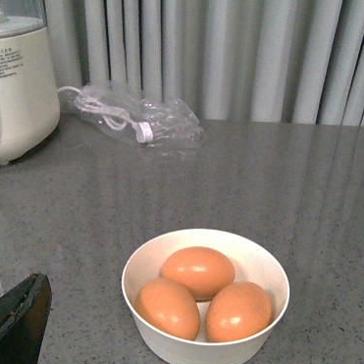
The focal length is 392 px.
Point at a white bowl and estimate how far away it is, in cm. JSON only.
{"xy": [206, 354], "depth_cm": 24.4}
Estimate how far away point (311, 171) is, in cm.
54.4
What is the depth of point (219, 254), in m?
0.307
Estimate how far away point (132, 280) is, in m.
0.291
